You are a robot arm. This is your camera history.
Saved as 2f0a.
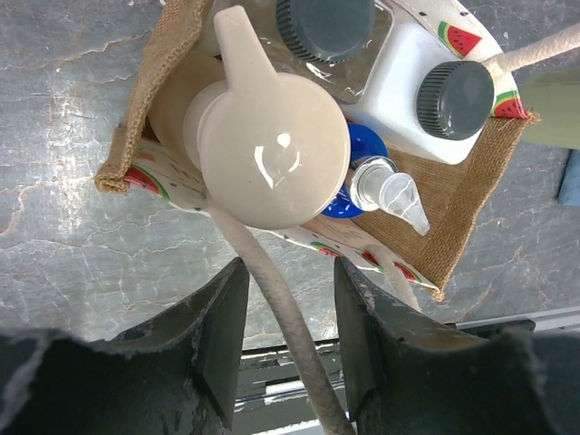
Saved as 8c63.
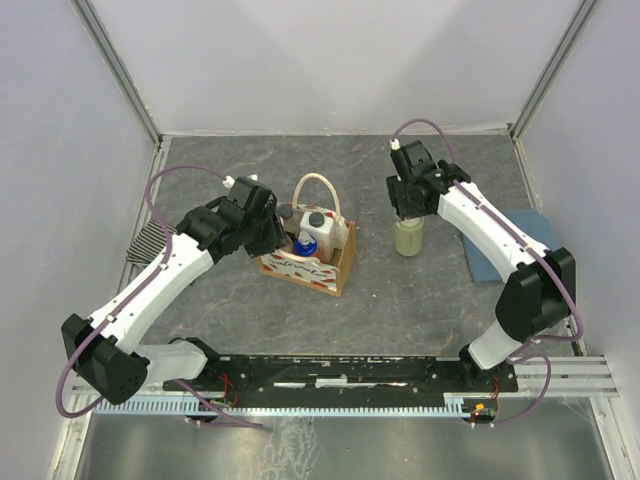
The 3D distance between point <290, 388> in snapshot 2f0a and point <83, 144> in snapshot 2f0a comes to 0.341 m.
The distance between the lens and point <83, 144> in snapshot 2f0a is 0.263 m.
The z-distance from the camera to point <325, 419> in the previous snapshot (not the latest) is 0.106 m.
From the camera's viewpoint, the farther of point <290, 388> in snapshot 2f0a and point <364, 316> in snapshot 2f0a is point <290, 388> in snapshot 2f0a.
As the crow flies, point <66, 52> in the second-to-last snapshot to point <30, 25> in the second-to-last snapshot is 0.023 m.
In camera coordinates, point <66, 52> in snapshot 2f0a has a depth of 0.241 m.
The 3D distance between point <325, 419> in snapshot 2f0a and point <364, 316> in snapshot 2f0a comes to 0.043 m.
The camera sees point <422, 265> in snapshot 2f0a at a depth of 0.238 m.
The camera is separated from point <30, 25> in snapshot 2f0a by 0.230 m.
